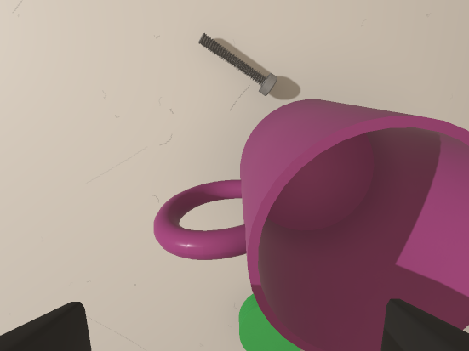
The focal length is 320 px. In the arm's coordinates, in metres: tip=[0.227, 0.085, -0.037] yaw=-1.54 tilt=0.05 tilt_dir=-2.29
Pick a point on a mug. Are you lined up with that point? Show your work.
Mug: at (359, 223)
Where the gripper would land: (235, 255)
Offset right in the image ~ 0.070 m
Offset up in the image ~ -0.019 m (measured in the arm's xy plane; from this camera angle, the point appears above the landing spot)
Image right, in the arm's axes = (cos(yaw), sin(yaw)) = (cos(-1.54), sin(-1.54)) = (0.031, -1.000)
Image up, in the arm's axes = (-sin(yaw), cos(yaw)) = (1.000, 0.031)
Move = offset right * image right + offset up * image up = 0.070 * (0.031, -1.000) + (-0.019) * (1.000, 0.031) = (-0.017, -0.071) m
New position = tip + move = (0.227, 0.085) + (-0.017, -0.071) = (0.210, 0.014) m
Length of the move = sqrt((-0.017)**2 + (-0.071)**2) = 0.073 m
Lined up (within 0.02 m)? 0.073 >= 0.02, so no
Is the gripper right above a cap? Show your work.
Cap: at (262, 334)
Where the gripper would land: (235, 255)
Offset right in the image ~ 0.017 m
Offset up in the image ~ -0.096 m
Image right, in the arm's axes = (cos(yaw), sin(yaw)) = (cos(-1.54), sin(-1.54)) = (0.031, -1.000)
Image up, in the arm's axes = (-sin(yaw), cos(yaw)) = (1.000, 0.031)
Move = offset right * image right + offset up * image up = 0.017 * (0.031, -1.000) + (-0.096) * (1.000, 0.031) = (-0.095, -0.020) m
New position = tip + move = (0.227, 0.085) + (-0.095, -0.020) = (0.132, 0.065) m
Length of the move = sqrt((-0.095)**2 + (-0.020)**2) = 0.097 m
Lined up (within 0.02 m)? 0.097 >= 0.02, so no
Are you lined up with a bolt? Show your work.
Bolt: at (239, 65)
Where the gripper would land: (235, 255)
Offset right in the image ~ 0.004 m
Offset up in the image ~ 0.065 m
Image right, in the arm's axes = (cos(yaw), sin(yaw)) = (cos(-1.54), sin(-1.54)) = (0.031, -1.000)
Image up, in the arm's axes = (-sin(yaw), cos(yaw)) = (1.000, 0.031)
Move = offset right * image right + offset up * image up = 0.004 * (0.031, -1.000) + 0.065 * (1.000, 0.031) = (0.065, -0.002) m
New position = tip + move = (0.227, 0.085) + (0.065, -0.002) = (0.292, 0.083) m
Length of the move = sqrt(0.065**2 + (-0.002)**2) = 0.065 m
Lined up (within 0.02 m)? 0.065 >= 0.02, so no
